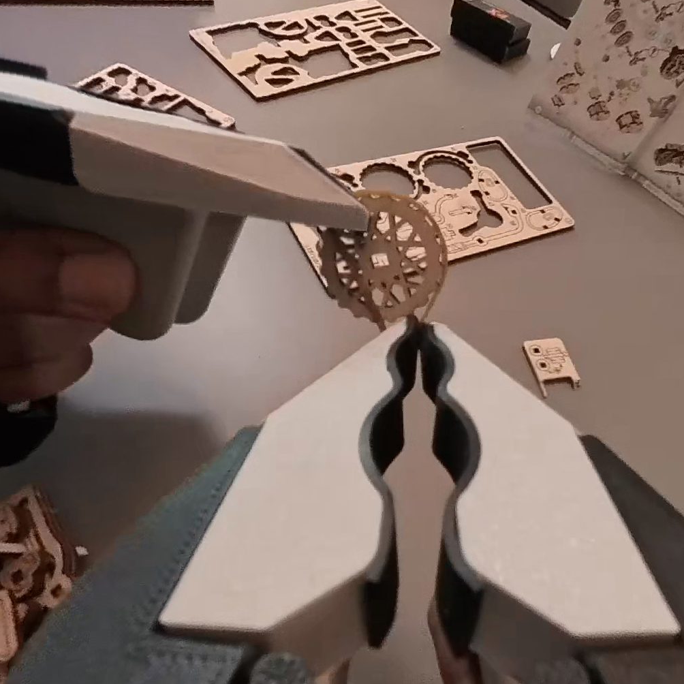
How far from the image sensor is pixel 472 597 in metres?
0.067

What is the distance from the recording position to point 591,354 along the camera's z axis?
270 mm

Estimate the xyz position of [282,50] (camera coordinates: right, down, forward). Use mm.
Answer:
(-38, -206, 415)

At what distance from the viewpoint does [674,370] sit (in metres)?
0.266

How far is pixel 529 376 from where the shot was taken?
10.24 inches

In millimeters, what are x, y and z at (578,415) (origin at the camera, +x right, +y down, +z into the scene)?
(114, 35, 247)

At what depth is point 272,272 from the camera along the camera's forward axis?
11.48 inches

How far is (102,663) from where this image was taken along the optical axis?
0.207 ft

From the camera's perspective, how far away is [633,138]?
1.160ft

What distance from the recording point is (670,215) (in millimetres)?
344

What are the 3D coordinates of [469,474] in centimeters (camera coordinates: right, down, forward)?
(2.1, 2.2, 8.6)

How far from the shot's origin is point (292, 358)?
0.260m
